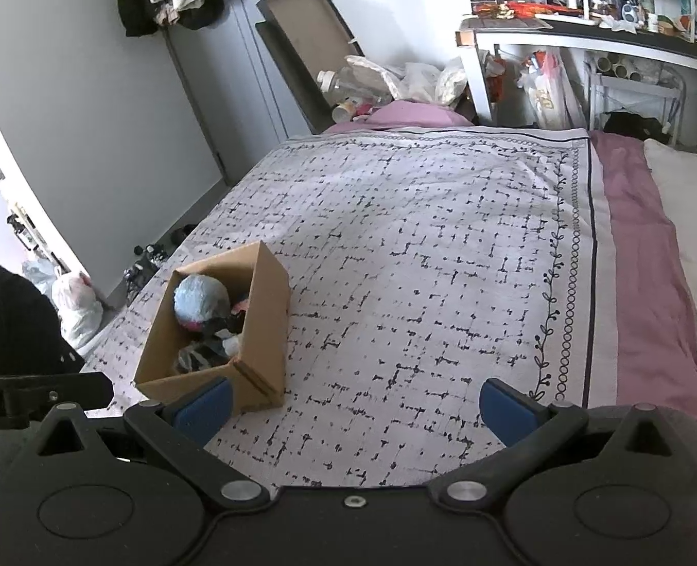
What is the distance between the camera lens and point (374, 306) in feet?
1.55

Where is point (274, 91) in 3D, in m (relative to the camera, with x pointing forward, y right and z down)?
(1.467, -0.315, -0.811)

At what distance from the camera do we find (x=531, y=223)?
0.50 m

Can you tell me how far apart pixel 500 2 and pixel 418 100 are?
386 mm

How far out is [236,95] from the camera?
1.55 meters

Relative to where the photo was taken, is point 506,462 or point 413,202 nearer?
point 506,462

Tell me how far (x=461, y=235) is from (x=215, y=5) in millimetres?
1413

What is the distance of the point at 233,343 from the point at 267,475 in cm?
16.6

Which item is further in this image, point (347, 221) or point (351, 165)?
point (351, 165)

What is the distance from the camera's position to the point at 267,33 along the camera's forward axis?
35.48 inches

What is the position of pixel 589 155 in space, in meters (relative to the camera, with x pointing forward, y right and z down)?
(0.583, 0.446, -0.238)

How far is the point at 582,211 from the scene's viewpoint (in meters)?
0.50

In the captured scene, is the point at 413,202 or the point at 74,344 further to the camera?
the point at 74,344

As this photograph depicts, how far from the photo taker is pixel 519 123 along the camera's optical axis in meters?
1.09

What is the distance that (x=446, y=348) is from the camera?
1.323ft

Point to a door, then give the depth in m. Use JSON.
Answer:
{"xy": [251, 51], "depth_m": 1.355}

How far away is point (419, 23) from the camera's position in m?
1.04

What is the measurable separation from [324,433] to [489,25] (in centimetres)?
85.2
